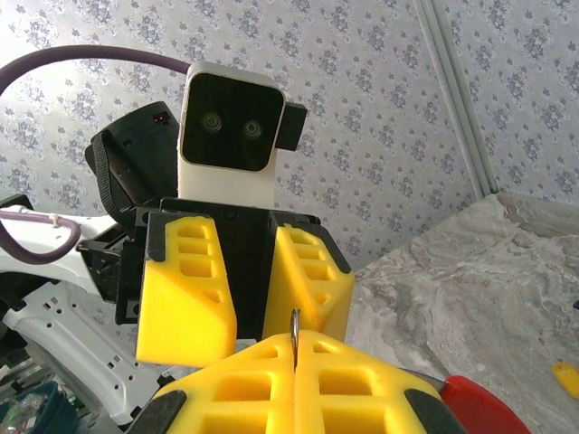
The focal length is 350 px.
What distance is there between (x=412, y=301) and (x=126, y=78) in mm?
661

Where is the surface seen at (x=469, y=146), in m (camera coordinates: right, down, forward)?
(0.418, -0.165, 0.823)

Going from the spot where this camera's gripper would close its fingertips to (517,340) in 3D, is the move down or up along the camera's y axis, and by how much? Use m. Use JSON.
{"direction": "down", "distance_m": 0.125}

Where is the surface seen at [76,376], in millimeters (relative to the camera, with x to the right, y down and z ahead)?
(-263, 196, 429)

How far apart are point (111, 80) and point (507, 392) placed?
781 mm

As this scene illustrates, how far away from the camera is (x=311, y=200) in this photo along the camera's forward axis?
0.79m

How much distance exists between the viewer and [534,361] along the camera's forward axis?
16.63 inches

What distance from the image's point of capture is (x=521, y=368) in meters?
0.42

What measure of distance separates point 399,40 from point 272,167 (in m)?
0.71

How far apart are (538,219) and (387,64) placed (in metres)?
0.43

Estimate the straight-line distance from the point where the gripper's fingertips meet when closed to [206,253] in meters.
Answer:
0.05

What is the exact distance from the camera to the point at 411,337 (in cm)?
54.3

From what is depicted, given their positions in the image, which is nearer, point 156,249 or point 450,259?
point 156,249

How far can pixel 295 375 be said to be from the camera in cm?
6.9

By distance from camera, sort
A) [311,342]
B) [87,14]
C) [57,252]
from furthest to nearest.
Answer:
1. [87,14]
2. [57,252]
3. [311,342]

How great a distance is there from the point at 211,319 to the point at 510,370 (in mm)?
463

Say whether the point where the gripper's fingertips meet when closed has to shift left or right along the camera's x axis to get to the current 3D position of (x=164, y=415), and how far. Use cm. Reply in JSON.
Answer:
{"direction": "left", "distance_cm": 2.2}

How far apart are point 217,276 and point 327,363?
0.05 meters

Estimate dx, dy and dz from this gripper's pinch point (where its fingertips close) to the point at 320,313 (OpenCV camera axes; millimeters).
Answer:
(8, -5, 17)

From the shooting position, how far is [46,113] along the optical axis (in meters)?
0.64

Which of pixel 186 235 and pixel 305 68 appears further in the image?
pixel 305 68

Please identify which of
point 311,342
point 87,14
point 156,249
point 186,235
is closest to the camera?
point 311,342

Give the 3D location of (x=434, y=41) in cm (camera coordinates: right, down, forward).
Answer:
(30.8, -37.7, 74.9)

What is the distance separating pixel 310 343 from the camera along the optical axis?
0.08 metres

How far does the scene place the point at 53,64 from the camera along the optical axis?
626 mm

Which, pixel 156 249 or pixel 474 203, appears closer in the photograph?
pixel 156 249

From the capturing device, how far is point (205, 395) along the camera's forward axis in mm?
63
